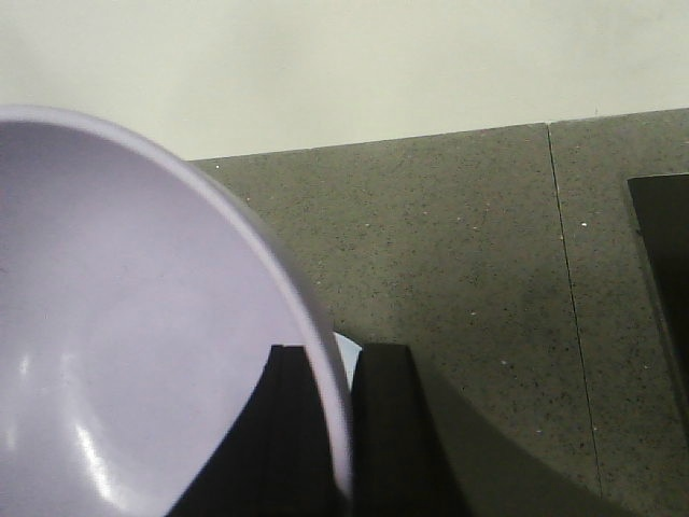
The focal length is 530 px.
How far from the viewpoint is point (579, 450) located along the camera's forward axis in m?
0.348

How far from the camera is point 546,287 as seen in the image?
1.441ft

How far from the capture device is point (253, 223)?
3.92 inches

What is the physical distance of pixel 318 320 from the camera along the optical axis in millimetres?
95

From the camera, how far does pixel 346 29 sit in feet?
1.794

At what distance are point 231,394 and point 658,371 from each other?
330mm

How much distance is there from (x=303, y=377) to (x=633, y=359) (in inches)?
13.87

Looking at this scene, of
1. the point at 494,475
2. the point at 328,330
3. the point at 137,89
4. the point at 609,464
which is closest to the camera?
the point at 494,475

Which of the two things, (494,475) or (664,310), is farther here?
(664,310)

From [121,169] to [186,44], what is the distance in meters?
0.516

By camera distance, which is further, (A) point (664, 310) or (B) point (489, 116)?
(B) point (489, 116)

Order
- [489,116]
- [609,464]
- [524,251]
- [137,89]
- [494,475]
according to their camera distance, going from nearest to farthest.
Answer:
[494,475] → [609,464] → [524,251] → [489,116] → [137,89]

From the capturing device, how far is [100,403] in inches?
6.48

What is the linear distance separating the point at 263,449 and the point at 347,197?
0.506 m

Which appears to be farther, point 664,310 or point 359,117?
point 359,117

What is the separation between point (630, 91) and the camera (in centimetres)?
54.1

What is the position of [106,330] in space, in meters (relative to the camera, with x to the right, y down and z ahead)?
(-0.073, 0.027, 0.164)

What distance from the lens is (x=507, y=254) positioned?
0.472 m

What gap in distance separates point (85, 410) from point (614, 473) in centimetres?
31.1

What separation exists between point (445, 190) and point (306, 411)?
47.6 cm

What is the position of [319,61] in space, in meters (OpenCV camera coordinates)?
(-0.029, -0.193, 0.579)

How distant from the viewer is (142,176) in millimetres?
133

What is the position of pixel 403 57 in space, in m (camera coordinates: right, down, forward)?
(0.059, -0.190, 0.557)
